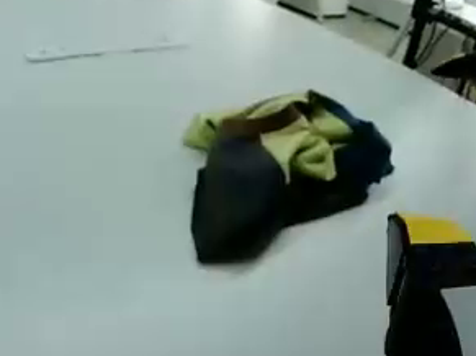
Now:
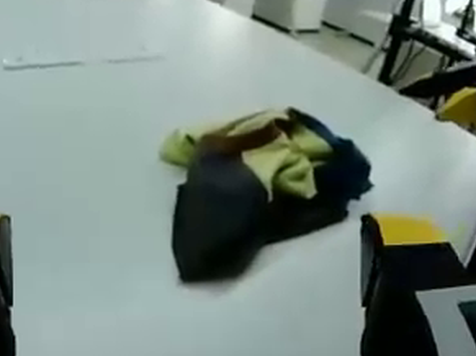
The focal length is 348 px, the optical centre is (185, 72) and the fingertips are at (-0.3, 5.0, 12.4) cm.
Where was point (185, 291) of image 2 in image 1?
[202, 274]
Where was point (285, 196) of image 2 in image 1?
[303, 178]
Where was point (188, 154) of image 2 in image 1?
[209, 138]
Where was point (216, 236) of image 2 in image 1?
[234, 219]
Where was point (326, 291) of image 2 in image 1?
[345, 274]
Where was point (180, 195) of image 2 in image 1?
[200, 179]
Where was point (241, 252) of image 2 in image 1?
[259, 234]
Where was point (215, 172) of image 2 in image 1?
[234, 155]
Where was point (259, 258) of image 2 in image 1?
[277, 241]
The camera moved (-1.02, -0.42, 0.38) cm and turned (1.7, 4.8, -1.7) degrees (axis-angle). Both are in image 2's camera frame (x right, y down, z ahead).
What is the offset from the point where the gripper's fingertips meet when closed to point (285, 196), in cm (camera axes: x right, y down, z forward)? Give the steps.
Same point in image 1: (303, 178)
Lens distortion: too large to triangulate
Depth: about 28.9 cm
Right of the camera: about 9.0 cm
Down from the camera: about 11.1 cm
From the fingertips = (right, down, depth) - fingertips = (9.0, 11.1, 28.9) - (-0.3, 5.0, 12.4) = (9.3, 6.1, 16.5) cm
Would the fingertips close on that exact spot? no
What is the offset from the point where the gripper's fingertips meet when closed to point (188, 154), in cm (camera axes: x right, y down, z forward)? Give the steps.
Same point in image 1: (209, 138)
Lens distortion: small
With the camera's turn undone = (209, 138) rotated by (-1.7, -4.8, 1.7) degrees = (178, 149)
Shift in x = 178 - 188 = -10 px
Pixels from centre = 178 - 185 = -7 px
Depth = (focal length * move right - pixels from centre * move ahead) / shift = (348 * (-1.02) - (-7) * 0.38) / (-10) = (-354.96 - (-2.66)) / (-10) = -352.3 / (-10) = 35.2 cm
Right of the camera = (x - centre x) * depth / focal length = (188 - 185) * 35.2 / 348 = 0.3 cm
Down from the camera = (y - centre y) * depth / focal length = (154 - 72) * 35.2 / 348 = 8.3 cm
From the fingertips = (right, down, depth) - fingertips = (0.3, 8.3, 35.2) - (-0.3, 5.0, 12.4) = (0.6, 3.3, 22.8) cm
Would the fingertips close on that exact spot? no
